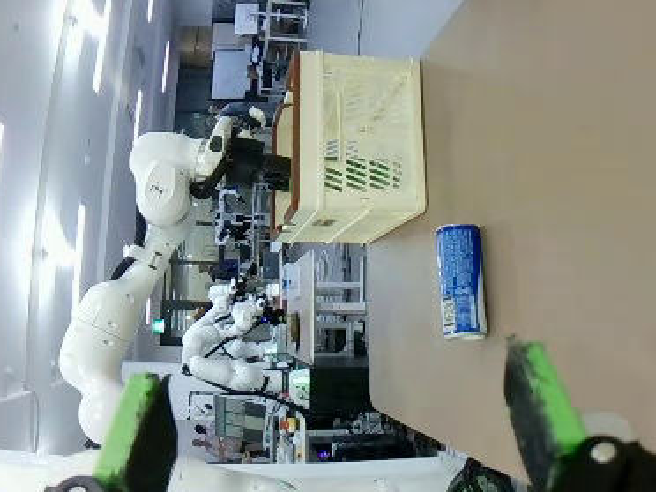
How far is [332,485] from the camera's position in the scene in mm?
1056

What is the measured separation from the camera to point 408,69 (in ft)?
3.212

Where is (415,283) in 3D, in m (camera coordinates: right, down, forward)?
(0.141, 0.061, 1.018)

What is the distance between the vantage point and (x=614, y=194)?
488 mm

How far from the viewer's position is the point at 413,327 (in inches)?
39.95

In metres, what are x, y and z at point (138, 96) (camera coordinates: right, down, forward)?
(-1.492, -1.153, 4.702)

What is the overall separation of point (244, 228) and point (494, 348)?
4180 mm

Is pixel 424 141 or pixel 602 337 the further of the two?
pixel 424 141

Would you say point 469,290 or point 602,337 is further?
point 469,290

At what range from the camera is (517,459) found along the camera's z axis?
2.101 ft

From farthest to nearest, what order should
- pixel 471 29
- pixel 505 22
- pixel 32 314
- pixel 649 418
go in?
pixel 32 314 > pixel 471 29 > pixel 505 22 > pixel 649 418

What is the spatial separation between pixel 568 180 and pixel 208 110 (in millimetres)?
4510

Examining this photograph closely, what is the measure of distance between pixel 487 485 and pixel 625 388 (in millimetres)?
582

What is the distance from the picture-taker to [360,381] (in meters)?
2.741

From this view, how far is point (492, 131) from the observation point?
0.726 metres

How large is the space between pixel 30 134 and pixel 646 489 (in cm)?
388.2

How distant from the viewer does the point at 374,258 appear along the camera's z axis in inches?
50.53

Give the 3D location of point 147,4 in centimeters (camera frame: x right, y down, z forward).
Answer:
(-144.8, -188.8, 461.3)

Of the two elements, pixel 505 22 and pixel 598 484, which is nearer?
pixel 598 484

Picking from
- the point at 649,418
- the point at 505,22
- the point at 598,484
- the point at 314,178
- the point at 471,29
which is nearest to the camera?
the point at 598,484

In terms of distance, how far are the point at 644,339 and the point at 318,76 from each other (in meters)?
0.652

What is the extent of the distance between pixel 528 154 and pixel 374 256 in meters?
0.665

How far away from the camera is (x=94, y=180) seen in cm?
447.8
